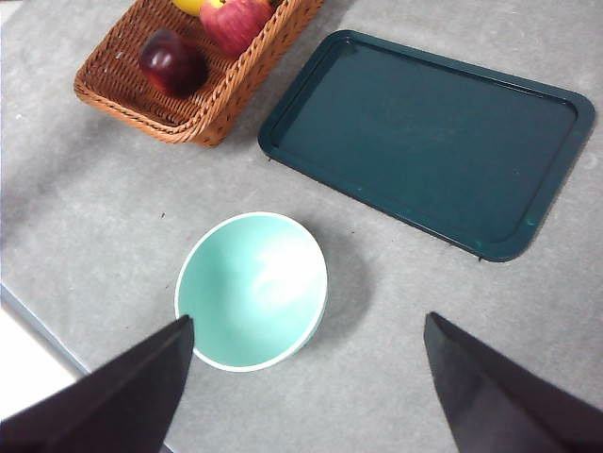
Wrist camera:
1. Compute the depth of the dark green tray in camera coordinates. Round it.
37 centimetres.
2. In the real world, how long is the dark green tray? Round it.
It's about 27 centimetres long.
